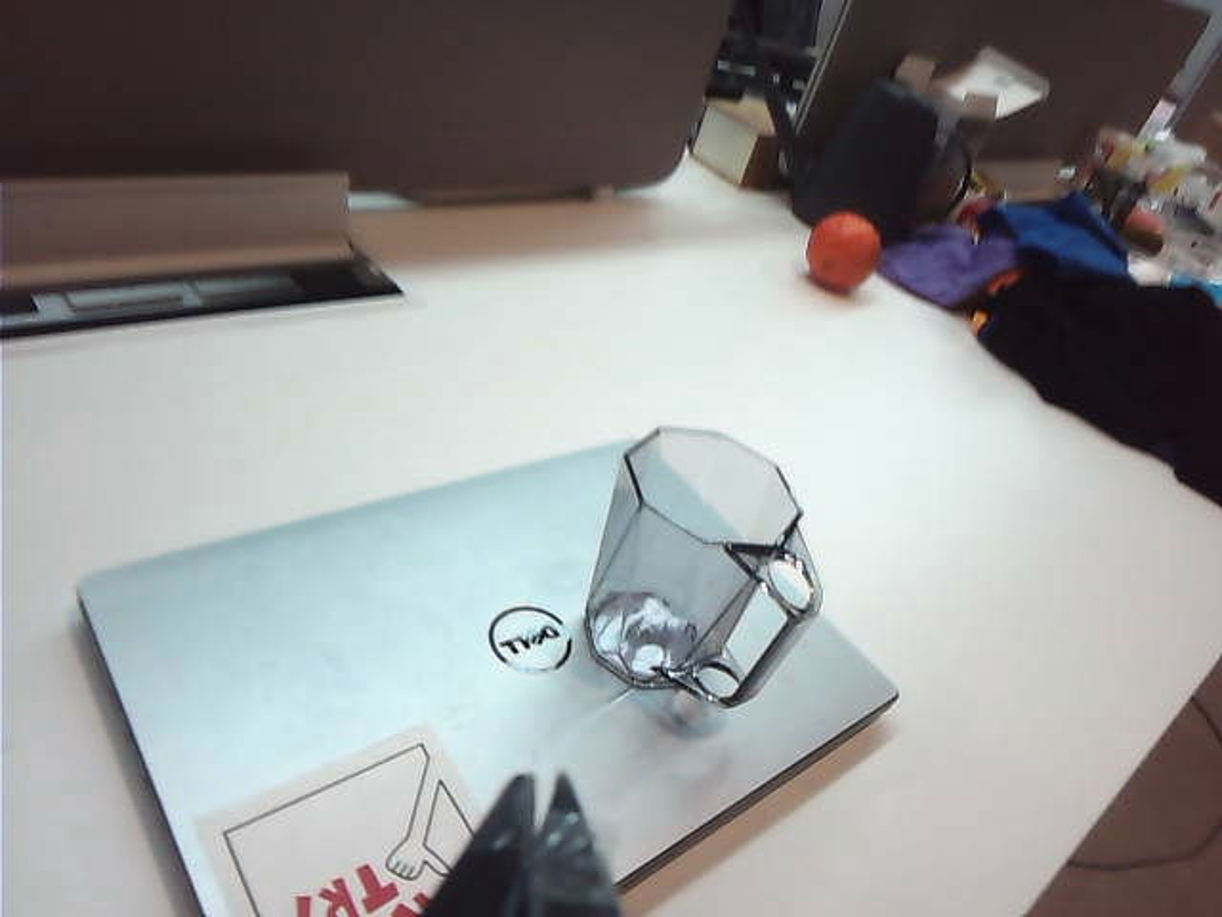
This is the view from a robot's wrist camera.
Reading the image from its left edge, does the laptop at <264, 654> come later than the cup at <715, 497>?
Answer:
no
If you covered the half of the photo that does show the laptop at <264, 654>, which half would stay visible, left or right?
Answer:
right
If the image is read out row by row starting from the top, is the laptop at <264, 654> reached after the cup at <715, 497>?
Answer:
yes
